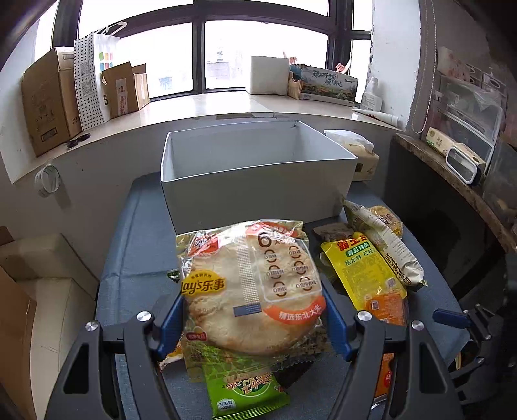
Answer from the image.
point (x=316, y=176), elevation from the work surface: 95 mm
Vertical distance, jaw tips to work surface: 115 mm
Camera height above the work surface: 231 mm
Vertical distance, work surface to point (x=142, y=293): 0 mm
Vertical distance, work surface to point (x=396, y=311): 41 mm
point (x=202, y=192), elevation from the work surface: 97 mm
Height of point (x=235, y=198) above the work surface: 79 mm
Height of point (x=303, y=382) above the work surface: 0 mm
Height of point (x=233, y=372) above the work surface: 117 mm
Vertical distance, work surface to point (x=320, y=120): 115 mm
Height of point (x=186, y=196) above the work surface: 96 mm
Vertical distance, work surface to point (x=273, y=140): 76 mm
